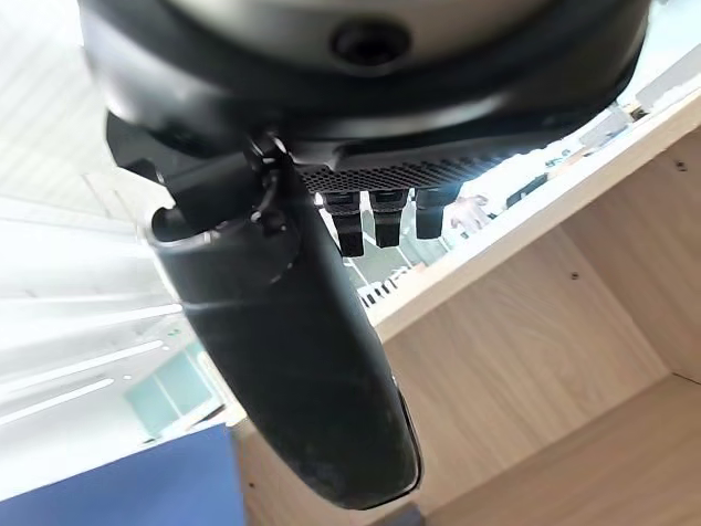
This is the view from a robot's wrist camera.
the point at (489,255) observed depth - 221 millimetres
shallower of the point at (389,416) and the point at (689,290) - the point at (389,416)
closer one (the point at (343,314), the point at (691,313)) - the point at (343,314)
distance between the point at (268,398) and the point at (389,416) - 26 millimetres
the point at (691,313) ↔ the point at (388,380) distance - 412 millimetres
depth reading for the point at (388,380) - 69 millimetres
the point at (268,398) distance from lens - 63 millimetres
